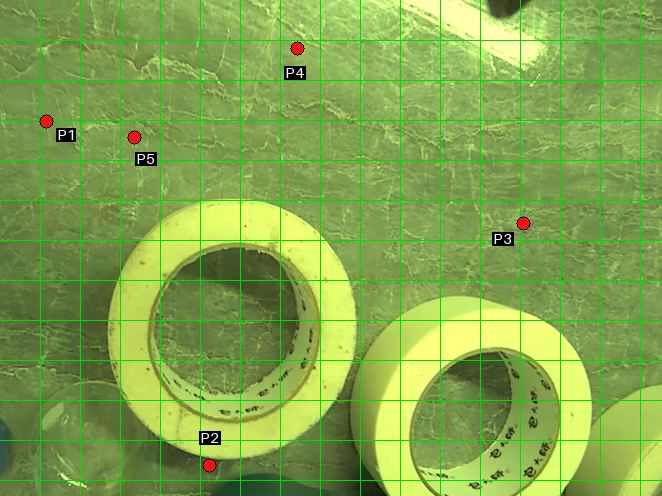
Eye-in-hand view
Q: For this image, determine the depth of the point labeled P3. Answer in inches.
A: Approximately 12.9 inches.
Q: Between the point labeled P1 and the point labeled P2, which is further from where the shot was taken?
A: The point labeled P2, I'd say.
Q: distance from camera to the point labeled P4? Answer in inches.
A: About 11.0 inches from the camera.
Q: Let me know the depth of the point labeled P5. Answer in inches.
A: Close to 10.2 inches.
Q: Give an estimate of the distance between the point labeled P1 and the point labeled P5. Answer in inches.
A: My estimate is 1.7 inches.
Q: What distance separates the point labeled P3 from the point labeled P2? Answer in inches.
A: The distance is about 8.4 inches.
